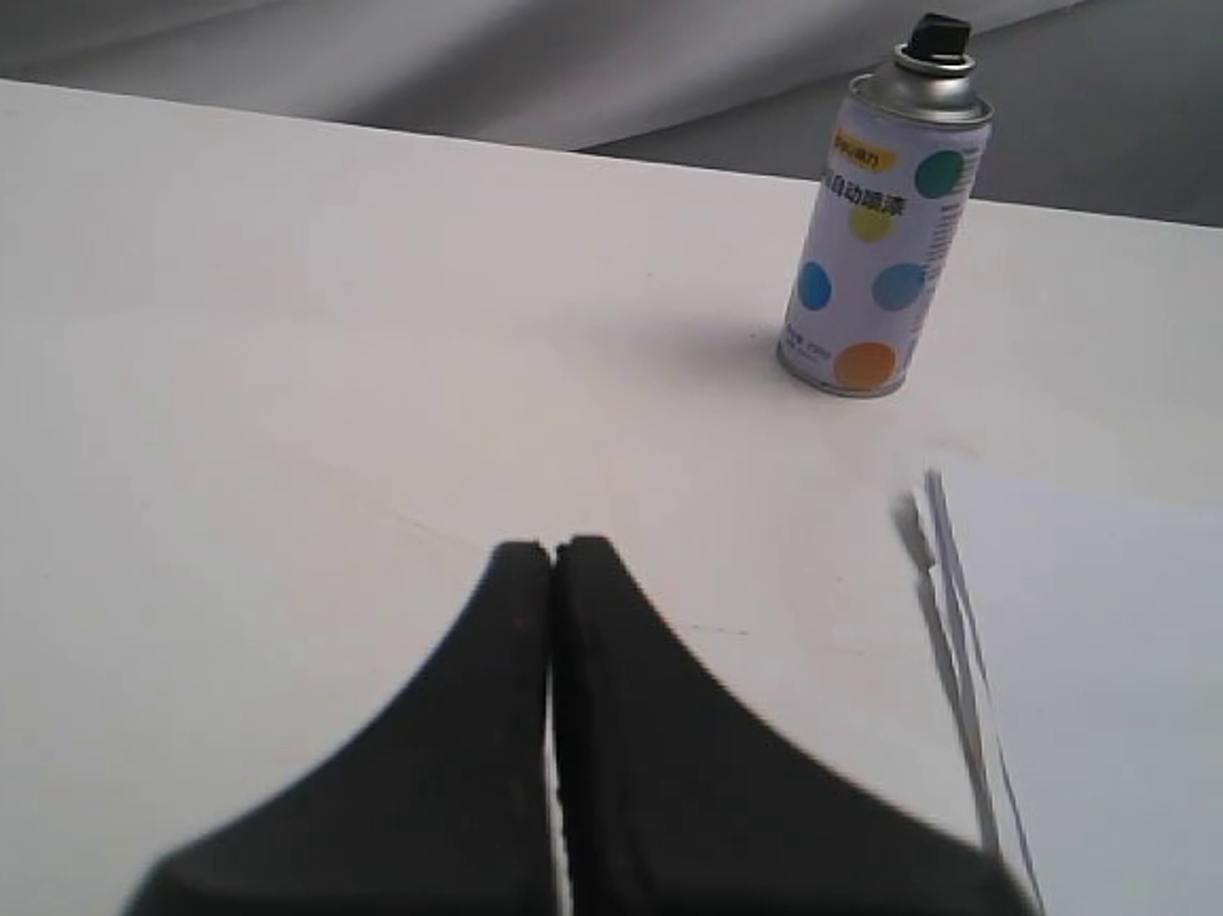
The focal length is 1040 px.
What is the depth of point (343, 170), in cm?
63.7
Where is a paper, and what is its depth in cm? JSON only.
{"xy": [1080, 610], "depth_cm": 36.6}
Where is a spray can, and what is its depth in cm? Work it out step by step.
Position in the image: (915, 123)
Opposite edges: (822, 389), (951, 17)
Apparent size = √((951 − 822)² + (389 − 17)²) = 394 px
True size ≈ 16.2 cm
Distance = focal length × true size / apparent size = 1040 × 16.2 / 394 = 42.8 cm
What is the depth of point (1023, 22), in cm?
88.0
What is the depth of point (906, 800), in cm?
30.0
